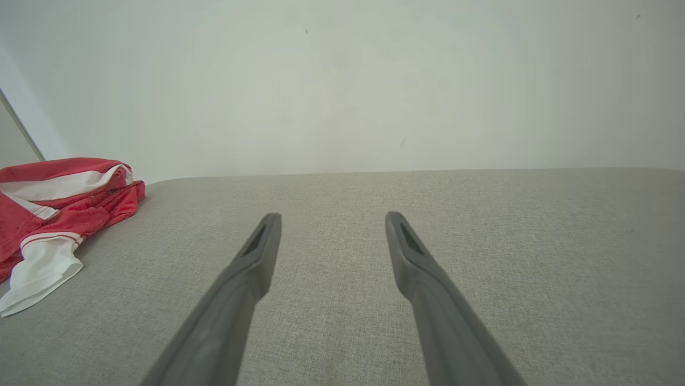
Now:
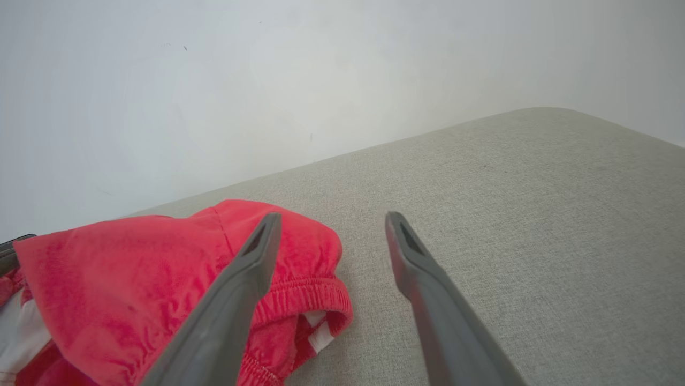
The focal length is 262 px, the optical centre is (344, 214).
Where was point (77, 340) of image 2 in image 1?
hidden
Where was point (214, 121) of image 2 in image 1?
[315, 108]
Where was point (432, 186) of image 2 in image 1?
[567, 238]
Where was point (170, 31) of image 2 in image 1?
[299, 13]
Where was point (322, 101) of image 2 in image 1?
[429, 109]
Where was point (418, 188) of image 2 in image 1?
[549, 236]
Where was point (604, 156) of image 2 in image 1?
out of view
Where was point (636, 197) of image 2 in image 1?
out of view
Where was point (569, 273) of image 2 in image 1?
out of view
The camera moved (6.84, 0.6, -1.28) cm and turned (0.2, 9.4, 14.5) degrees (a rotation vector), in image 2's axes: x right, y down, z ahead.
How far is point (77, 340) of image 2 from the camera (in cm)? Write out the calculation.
In image 1: hidden, so can't triangulate
Estimated depth: about 14.6 cm
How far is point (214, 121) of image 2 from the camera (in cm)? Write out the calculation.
In image 1: (315, 108)
Lens distortion: small
With the camera's turn undone = (315, 108) rotated by (-0.2, -9.4, -14.5) degrees = (244, 121)
Parallax in x = 244 - 214 = 30 px
Pixels from centre = 244 - 344 = -100 px
Depth = (focal length * move right - pixels from centre * move ahead) / parallax = (262 * 6.84 - (-100) * (-1.28)) / 30 = (1792.08 - 128) / 30 = 1664.08 / 30 = 55.5 cm
